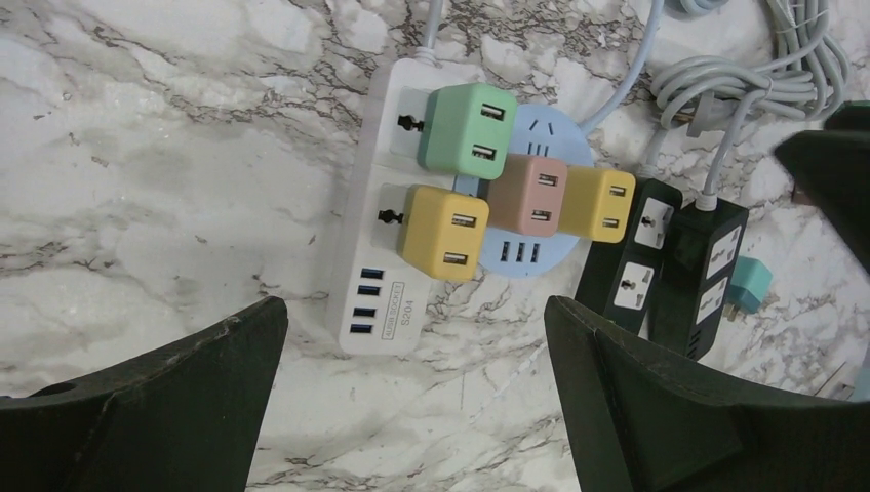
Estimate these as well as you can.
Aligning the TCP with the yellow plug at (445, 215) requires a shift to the right.
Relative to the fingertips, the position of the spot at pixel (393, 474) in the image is lower.
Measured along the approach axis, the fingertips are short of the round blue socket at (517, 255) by 9.9 cm.
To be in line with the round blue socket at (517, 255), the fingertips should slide 5.8 cm right.
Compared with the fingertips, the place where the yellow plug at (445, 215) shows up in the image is higher.
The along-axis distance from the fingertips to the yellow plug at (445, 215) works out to 5.7 cm.
